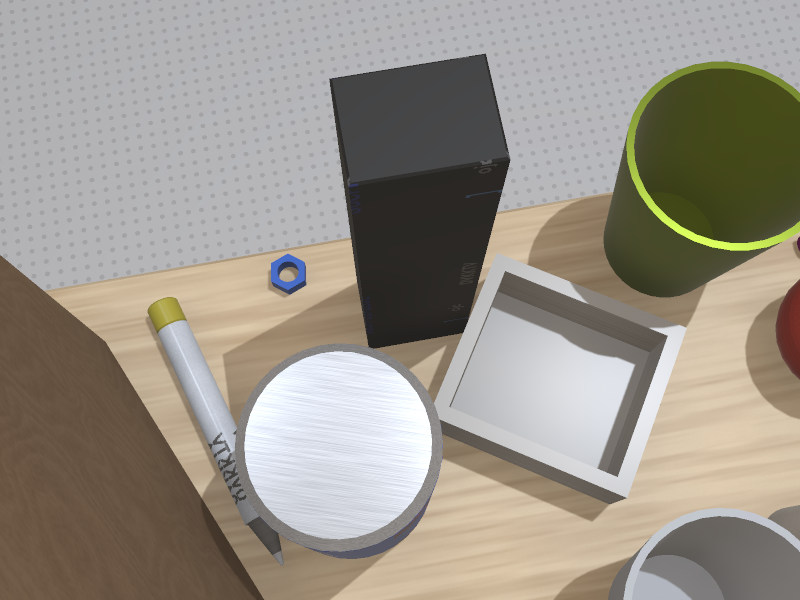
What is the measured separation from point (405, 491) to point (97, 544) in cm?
13.1

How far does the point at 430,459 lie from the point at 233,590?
0.316 feet

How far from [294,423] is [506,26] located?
3.149 ft

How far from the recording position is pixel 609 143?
1161mm

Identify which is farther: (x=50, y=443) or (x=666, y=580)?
(x=666, y=580)

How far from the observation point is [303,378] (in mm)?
347

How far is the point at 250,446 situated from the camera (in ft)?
1.115

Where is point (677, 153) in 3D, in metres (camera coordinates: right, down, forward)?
(0.128, -0.068, 0.448)

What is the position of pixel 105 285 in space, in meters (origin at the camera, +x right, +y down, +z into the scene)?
(-0.143, -0.007, 0.472)

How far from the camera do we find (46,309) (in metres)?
0.362

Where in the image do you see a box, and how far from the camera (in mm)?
[420,191], 285 mm

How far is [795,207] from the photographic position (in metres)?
0.393

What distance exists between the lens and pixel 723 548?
400 millimetres

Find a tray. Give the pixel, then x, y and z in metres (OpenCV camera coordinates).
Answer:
(558,379), at (0.075, 0.037, 0.456)

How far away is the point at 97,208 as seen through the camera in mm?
1136

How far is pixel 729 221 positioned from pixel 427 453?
20.9cm

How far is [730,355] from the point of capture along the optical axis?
0.462m

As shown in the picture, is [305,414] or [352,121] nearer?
[352,121]

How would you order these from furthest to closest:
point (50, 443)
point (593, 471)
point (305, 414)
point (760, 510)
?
point (760, 510) > point (593, 471) > point (305, 414) > point (50, 443)
